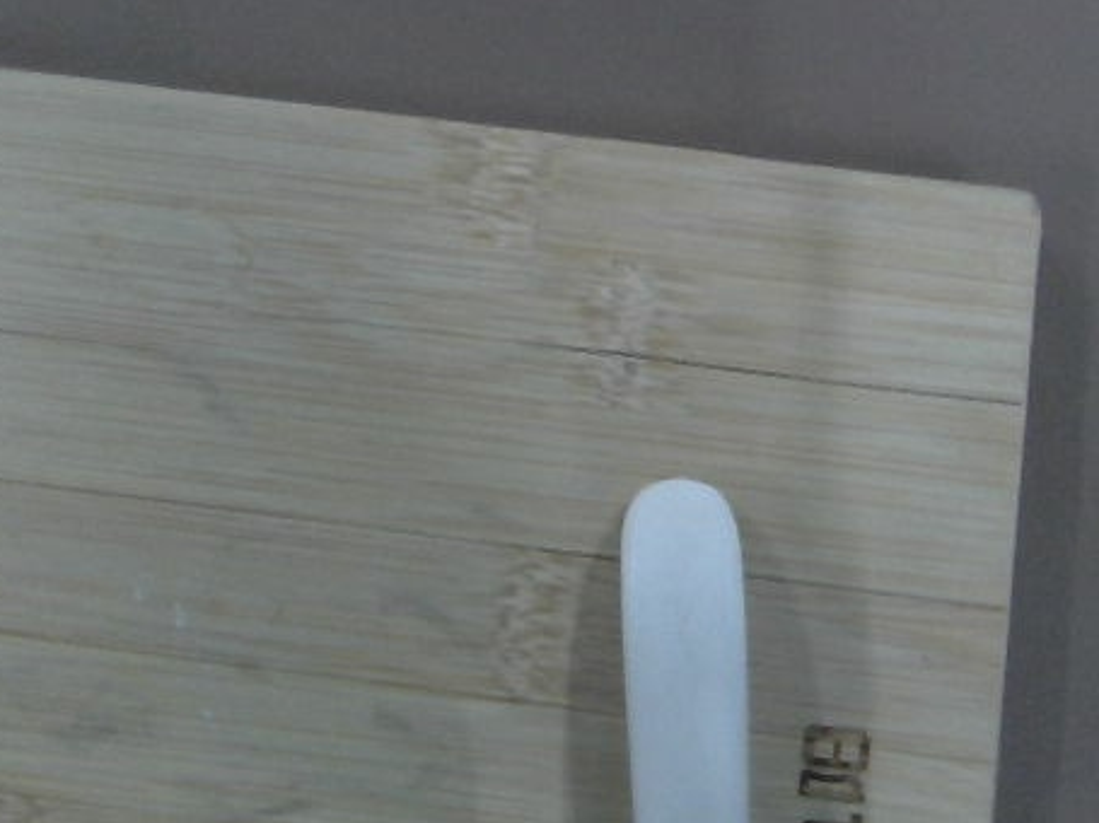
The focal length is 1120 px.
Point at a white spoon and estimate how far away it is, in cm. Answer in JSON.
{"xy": [684, 626], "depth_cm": 15.3}
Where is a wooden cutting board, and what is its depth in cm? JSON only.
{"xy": [271, 409], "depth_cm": 17.2}
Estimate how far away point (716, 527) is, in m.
0.158
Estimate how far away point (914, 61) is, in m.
0.195
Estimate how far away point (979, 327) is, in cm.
17.4
